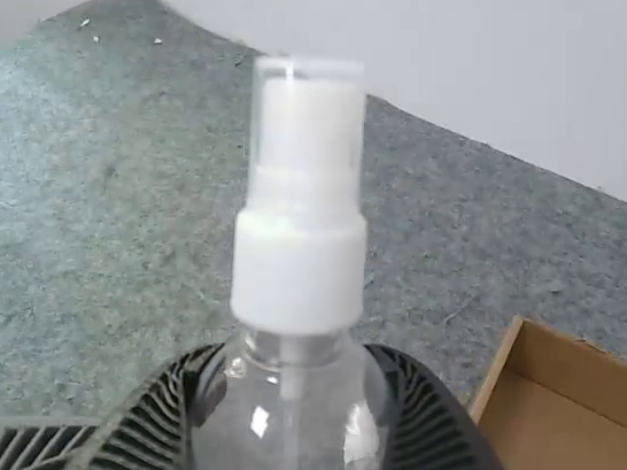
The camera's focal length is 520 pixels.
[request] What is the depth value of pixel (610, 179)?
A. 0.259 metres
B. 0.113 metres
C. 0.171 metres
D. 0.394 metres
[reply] D
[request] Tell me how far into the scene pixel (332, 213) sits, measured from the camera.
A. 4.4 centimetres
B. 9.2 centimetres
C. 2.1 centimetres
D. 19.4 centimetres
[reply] B
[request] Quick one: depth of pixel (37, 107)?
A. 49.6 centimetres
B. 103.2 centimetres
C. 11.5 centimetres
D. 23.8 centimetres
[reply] A
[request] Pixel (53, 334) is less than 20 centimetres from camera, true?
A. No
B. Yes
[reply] A
